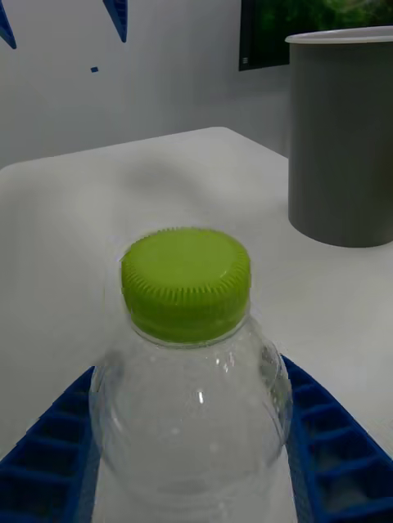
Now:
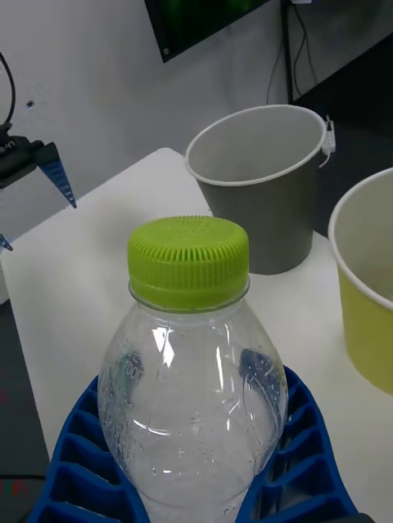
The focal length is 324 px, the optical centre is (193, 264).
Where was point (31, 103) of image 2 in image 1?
[96, 69]
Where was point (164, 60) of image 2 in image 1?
[241, 69]
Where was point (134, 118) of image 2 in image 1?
[189, 123]
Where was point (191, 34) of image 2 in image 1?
[273, 55]
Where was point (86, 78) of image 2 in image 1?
[157, 67]
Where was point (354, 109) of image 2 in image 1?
out of view
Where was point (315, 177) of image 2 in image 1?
out of view
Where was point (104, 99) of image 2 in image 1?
[167, 94]
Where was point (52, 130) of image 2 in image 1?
[106, 103]
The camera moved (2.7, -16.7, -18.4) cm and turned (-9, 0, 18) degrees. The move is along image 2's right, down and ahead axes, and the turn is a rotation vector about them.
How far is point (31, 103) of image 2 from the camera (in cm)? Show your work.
In image 1: (96, 69)
Lens distortion: small
Corrected for the turn = (96, 69) rotated by (9, 0, -18) degrees = (16, 39)
Disparity in y = 39 - 103 = -64 px
Pixels from centre = 39 - 264 = -225 px
Depth = (focal length × move down - pixels from centre × move ahead) / disparity = (324 × (-16.7) - (-225) × (-18.4)) / (-64) = (-5410.8 - 4140) / (-64) = -9550.8 / (-64) = 149.2 cm
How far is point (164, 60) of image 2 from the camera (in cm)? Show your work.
In image 1: (241, 69)
Lens distortion: small
Corrected for the turn = (241, 69) rotated by (9, 0, -18) degrees = (168, -14)
Disparity in y = -14 - 60 = -74 px
Pixels from centre = -14 - 264 = -278 px
Depth = (focal length × move down - pixels from centre × move ahead) / disparity = (324 × (-16.7) - (-278) × (-18.4)) / (-74) = (-5410.8 - 5115.2) / (-74) = -10526 / (-74) = 142.2 cm
